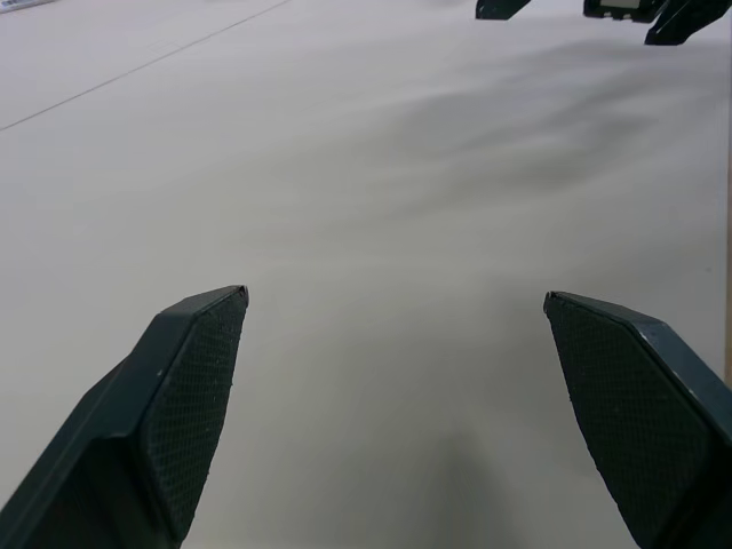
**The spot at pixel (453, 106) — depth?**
25.4 centimetres

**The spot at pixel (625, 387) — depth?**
7.2 centimetres

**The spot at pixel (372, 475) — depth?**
10.4 centimetres

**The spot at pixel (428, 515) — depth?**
9.6 centimetres

